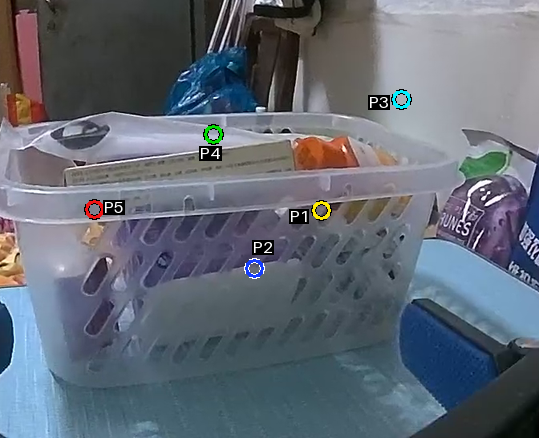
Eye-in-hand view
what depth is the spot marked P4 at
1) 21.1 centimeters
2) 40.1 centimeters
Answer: 2
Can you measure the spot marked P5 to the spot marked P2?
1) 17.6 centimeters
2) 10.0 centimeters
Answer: 2
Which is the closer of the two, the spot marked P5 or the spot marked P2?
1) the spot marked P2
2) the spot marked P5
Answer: 2
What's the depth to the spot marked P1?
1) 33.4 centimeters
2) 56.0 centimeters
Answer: 1
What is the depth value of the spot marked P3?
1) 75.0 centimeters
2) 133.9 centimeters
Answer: 2
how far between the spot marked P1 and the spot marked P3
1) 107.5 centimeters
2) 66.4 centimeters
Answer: 1
